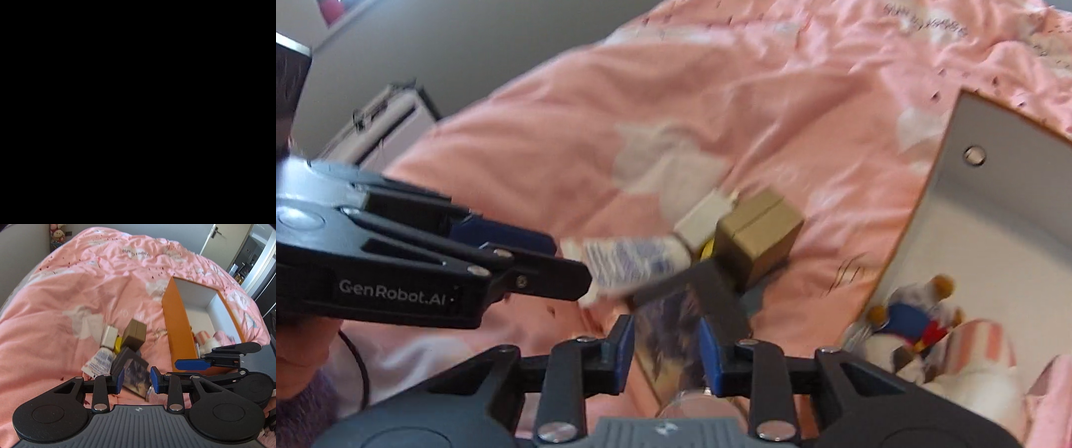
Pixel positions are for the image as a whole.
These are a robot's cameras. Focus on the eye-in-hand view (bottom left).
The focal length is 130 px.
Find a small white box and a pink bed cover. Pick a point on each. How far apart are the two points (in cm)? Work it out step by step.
Small white box: pixel (109, 338), depth ≈ 32.5 cm
Pink bed cover: pixel (69, 296), depth ≈ 30.8 cm
Gap across the image ≈ 16.6 cm
Depth gap = 32.5 − 30.8 = 1.7 cm
Total distance = √(gap across the image² + depth gap²) = √(16.6² + 1.7²) = 16.7 cm
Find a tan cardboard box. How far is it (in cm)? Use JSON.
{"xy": [135, 334], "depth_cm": 29.9}
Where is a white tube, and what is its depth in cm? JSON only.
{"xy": [101, 360], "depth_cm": 26.9}
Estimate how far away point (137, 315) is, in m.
0.393
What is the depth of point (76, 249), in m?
0.543
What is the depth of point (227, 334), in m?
0.378
